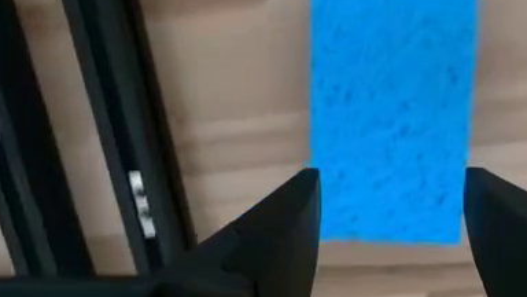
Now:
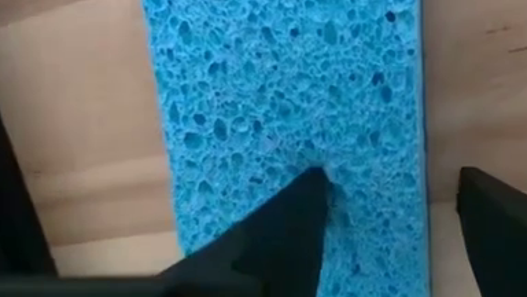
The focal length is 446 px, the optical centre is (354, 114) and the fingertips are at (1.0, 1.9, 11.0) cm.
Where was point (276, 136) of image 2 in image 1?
[384, 111]
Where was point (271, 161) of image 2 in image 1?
[377, 125]
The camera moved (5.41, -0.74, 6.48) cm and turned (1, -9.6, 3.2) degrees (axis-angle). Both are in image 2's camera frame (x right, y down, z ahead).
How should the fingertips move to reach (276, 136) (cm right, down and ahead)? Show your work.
Same point in image 1: (384, 111)
Lens distortion: small
With the camera's turn undone = (384, 111) rotated by (-1, 9.6, -3.2) degrees = (461, 115)
Disparity in x = 461 − 276 = 185 px
Pixels from centre = 461 − 354 = 107 px
Depth = (focal length × move right − pixels from centre × move ahead) / disparity = (446 × 5.41 − 107 × 6.48) / 185 = (2412.86 − 693.36) / 185 = 1719.5 / 185 = 9.3 cm
Right of the camera = (x − centre x) × depth / focal length = (276 − 354) × 9.3 / 446 = -1.6 cm
Down from the camera = (y − centre y) × depth / focal length = (136 − 114) × 9.3 / 446 = 0.5 cm
From the fingertips = (right, down, depth) − fingertips = (-1.6, 0.5, 9.3) − (1.0, 1.9, 11.0) = (-2.6, -1.4, -1.7) cm
If I closed now, would that point be between the fingertips? no
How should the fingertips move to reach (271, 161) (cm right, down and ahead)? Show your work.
Same point in image 1: (377, 125)
Lens distortion: small
With the camera's turn undone = (377, 125) rotated by (-1, 9.6, -3.2) degrees = (454, 130)
Disparity in x = 454 − 271 = 183 px
Pixels from centre = 454 − 354 = 100 px
Depth = (focal length × move right − pixels from centre × move ahead) / disparity = (446 × 5.41 − 100 × 6.48) / 183 = (2412.86 − 648) / 183 = 1764.86 / 183 = 9.6 cm
Right of the camera = (x − centre x) × depth / focal length = (271 − 354) × 9.6 / 446 = -1.8 cm
Down from the camera = (y − centre y) × depth / focal length = (161 − 114) × 9.6 / 446 = 1.0 cm
From the fingertips = (right, down, depth) − fingertips = (-1.8, 1.0, 9.6) − (1.0, 1.9, 11.0) = (-2.8, -0.9, -1.4) cm
If I closed now, would that point be between the fingertips? maybe
